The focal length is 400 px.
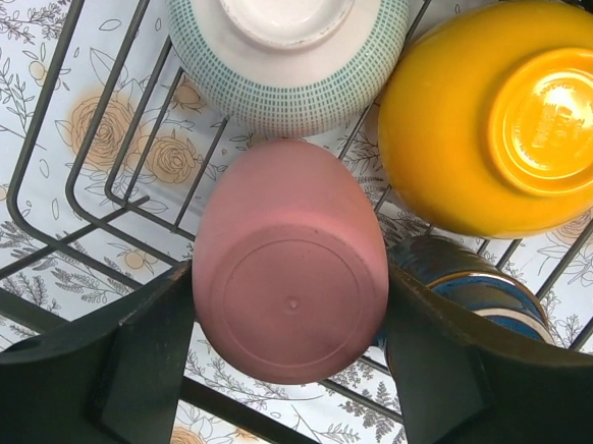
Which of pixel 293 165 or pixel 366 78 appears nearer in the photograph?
pixel 293 165

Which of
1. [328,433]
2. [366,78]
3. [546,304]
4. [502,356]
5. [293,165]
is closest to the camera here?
[502,356]

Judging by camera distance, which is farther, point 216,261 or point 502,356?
point 216,261

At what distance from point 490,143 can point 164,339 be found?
0.421ft

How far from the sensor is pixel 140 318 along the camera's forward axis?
96 millimetres

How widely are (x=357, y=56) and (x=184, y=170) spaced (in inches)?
4.78

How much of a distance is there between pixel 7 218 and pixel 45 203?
2.7 cm

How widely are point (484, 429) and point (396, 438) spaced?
230 mm

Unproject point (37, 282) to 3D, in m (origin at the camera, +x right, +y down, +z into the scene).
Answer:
(-0.165, 0.039, 0.249)

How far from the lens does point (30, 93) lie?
22.2 cm

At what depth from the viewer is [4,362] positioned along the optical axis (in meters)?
0.05

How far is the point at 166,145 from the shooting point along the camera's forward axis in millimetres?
227

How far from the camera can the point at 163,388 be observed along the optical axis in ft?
0.38

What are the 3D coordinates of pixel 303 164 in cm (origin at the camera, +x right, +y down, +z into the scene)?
(0.2, -1.9, 13.3)

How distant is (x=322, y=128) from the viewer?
0.18 meters

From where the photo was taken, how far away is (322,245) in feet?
0.35

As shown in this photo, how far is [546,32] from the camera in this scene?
0.472 ft

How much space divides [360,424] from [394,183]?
17.1 centimetres

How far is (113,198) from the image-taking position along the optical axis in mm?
209

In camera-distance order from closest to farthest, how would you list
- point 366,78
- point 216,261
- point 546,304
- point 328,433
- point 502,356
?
point 502,356 → point 216,261 → point 366,78 → point 546,304 → point 328,433

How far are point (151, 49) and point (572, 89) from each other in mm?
197

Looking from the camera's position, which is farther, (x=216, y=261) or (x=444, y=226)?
(x=444, y=226)

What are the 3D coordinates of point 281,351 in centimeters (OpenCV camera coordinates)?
(-0.4, 3.8, 11.7)
